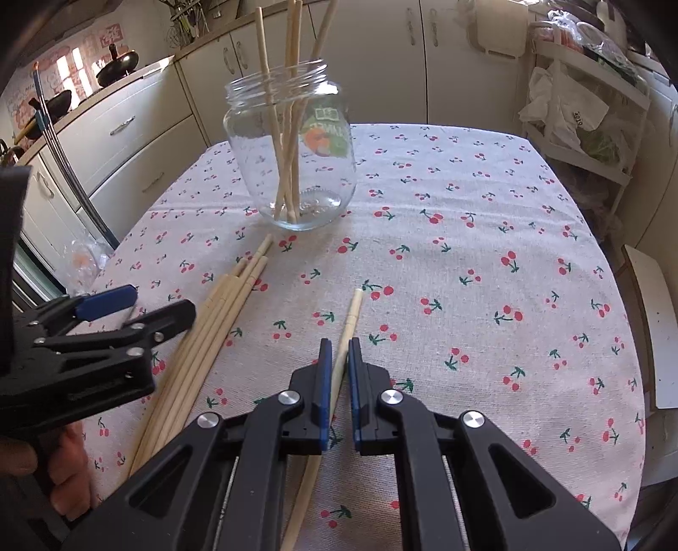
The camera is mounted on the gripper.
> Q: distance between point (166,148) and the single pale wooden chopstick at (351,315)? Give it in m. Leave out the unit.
1.33
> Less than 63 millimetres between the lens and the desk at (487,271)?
no
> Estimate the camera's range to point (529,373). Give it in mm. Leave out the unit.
102
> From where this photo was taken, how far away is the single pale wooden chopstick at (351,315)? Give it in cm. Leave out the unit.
14
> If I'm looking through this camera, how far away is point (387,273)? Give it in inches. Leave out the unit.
6
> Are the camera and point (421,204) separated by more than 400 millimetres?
no
